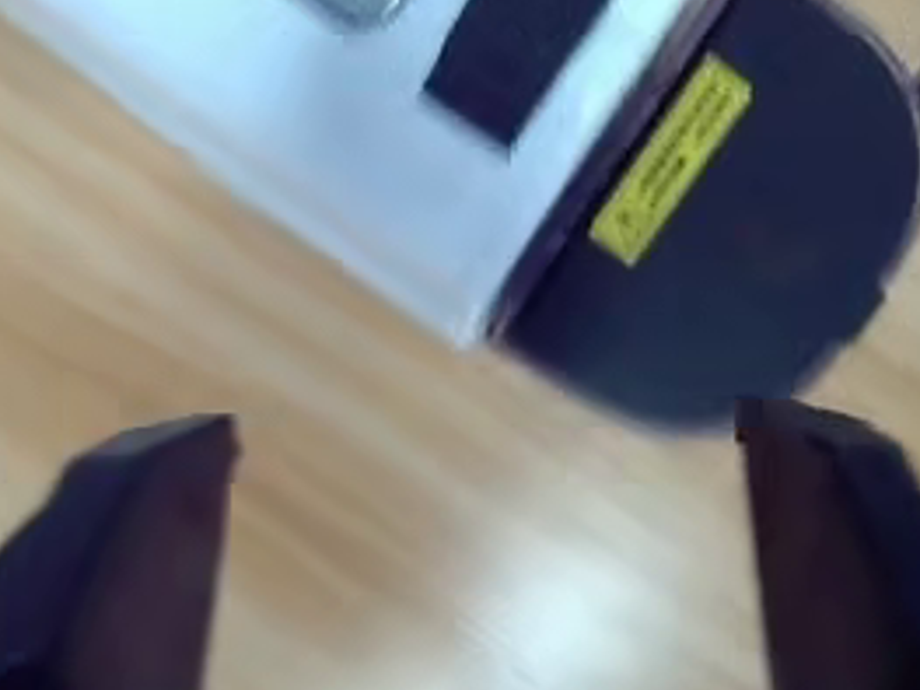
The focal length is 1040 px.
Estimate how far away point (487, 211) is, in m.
0.19
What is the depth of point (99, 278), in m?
0.40
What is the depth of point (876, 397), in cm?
40.4
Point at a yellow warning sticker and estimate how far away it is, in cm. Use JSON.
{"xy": [708, 110], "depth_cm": 23.0}
